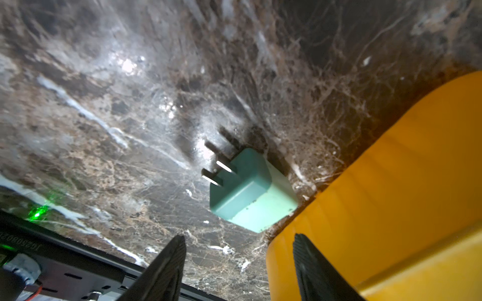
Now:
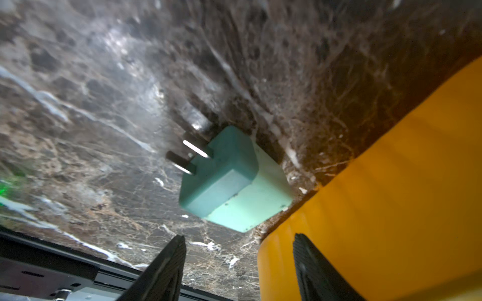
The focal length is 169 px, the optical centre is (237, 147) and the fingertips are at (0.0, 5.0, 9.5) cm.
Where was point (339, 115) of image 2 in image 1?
[332, 137]
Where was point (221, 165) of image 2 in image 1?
[244, 178]
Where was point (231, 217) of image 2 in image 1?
[250, 220]
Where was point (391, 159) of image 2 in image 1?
[375, 170]
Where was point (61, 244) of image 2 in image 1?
[99, 248]
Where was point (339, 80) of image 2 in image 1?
[329, 113]
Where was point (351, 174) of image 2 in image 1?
[345, 183]
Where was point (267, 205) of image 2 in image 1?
[278, 209]
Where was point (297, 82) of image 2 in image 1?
[298, 115]
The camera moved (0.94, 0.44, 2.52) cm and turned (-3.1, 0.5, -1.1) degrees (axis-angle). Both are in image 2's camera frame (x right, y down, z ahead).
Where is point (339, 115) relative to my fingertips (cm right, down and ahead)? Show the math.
In image 1: (332, 137)
Lens distortion: small, but non-square pixels can throw off triangulation
Depth by eye: about 8.8 cm
Right of the camera = (x - centre x) * depth / focal length = (339 - 237) * 8.8 / 169 = 5.3 cm
Down from the camera = (y - centre y) * depth / focal length = (115 - 147) * 8.8 / 169 = -1.7 cm
Offset = (right, down, depth) - fingertips = (5.3, -1.7, 8.8) - (0.0, 5.0, 9.5) = (5.3, -6.7, -0.7) cm
If I closed now, would that point be between the fingertips? no
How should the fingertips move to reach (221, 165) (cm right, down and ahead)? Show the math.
In image 1: (244, 178)
Lens distortion: small
With the camera's turn undone = (244, 178) rotated by (3.1, -0.5, 1.1) degrees = (242, 169)
Parallax in x = 242 - 221 = 21 px
Pixels from centre = 242 - 237 = 5 px
Depth = (focal length * move right - pixels from centre * move ahead) / parallax = (169 * 0.94 - 5 * 2.52) / 21 = (158.86 - 12.6) / 21 = 146.26 / 21 = 7.0 cm
Right of the camera = (x - centre x) * depth / focal length = (221 - 237) * 7.0 / 169 = -0.7 cm
Down from the camera = (y - centre y) * depth / focal length = (165 - 147) * 7.0 / 169 = 0.7 cm
Offset = (right, down, depth) - fingertips = (-0.7, 0.7, 7.0) - (0.0, 5.0, 9.5) = (-0.7, -4.3, -2.5) cm
If I closed now, would that point be between the fingertips? no
